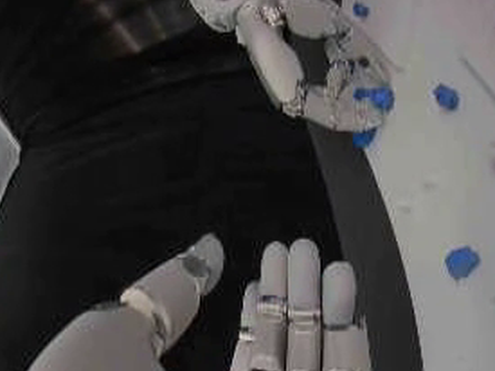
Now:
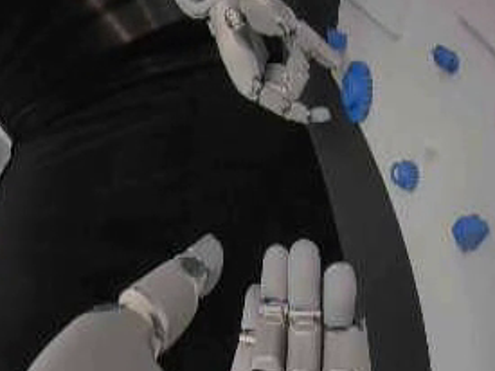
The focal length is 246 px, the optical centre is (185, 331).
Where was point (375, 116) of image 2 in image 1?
[378, 142]
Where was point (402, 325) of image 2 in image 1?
[399, 339]
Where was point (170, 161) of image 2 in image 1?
[177, 172]
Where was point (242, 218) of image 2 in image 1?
[247, 230]
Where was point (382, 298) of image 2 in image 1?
[381, 313]
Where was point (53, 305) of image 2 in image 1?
[60, 310]
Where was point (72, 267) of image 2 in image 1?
[80, 274]
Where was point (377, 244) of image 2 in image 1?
[377, 261]
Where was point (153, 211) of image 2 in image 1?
[161, 221]
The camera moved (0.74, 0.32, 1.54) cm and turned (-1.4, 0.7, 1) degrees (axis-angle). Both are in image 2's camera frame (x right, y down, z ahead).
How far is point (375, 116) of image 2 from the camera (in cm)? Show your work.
In image 1: (378, 142)
Lens distortion: too large to triangulate
Estimated depth ≈ 18.2 cm
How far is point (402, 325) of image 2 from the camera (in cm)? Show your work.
In image 1: (399, 339)
Lens distortion: too large to triangulate
Estimated depth ≈ 19.8 cm
